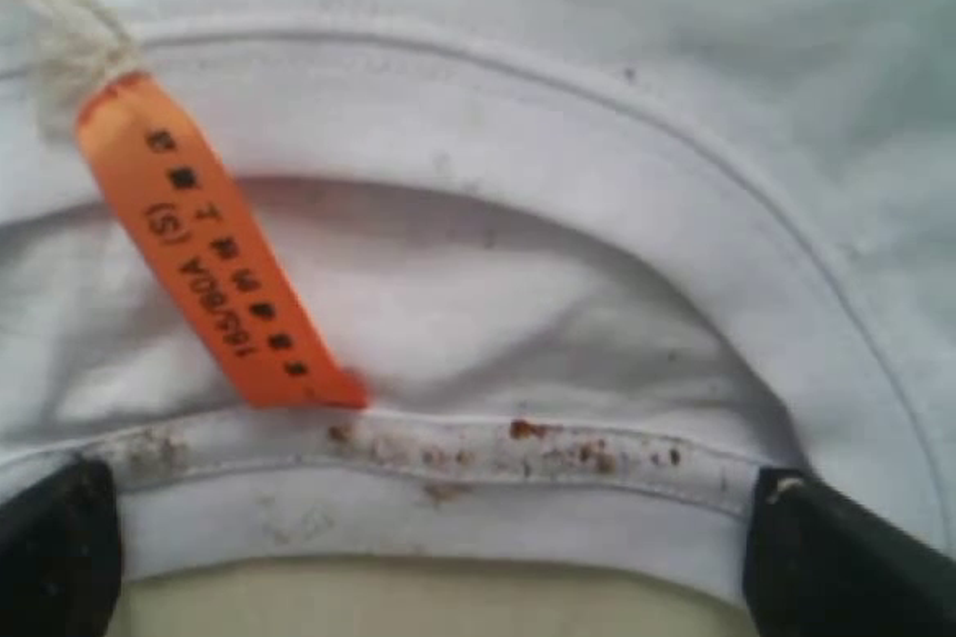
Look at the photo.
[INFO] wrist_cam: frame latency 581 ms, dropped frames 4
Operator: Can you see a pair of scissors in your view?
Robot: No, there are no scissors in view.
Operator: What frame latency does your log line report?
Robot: The log line reports a frame latency of 581 ms.
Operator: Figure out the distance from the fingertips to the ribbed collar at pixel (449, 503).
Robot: It's 0.004 m.
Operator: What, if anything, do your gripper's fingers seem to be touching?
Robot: The two black fingers seem to be touching the white neckband of a garment, one on each side.
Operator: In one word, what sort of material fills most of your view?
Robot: Fabric
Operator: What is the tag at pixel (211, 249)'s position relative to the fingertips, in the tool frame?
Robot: The move is 0.028 m left, 0.044 m up and 0.006 m back.
